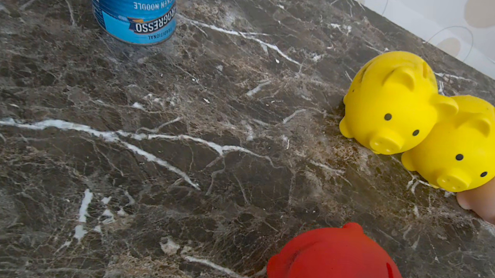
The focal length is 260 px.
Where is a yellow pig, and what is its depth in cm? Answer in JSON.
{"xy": [395, 105], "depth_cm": 27.3}
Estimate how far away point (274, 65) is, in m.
0.348
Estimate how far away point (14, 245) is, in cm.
19.0
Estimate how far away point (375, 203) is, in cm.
32.5
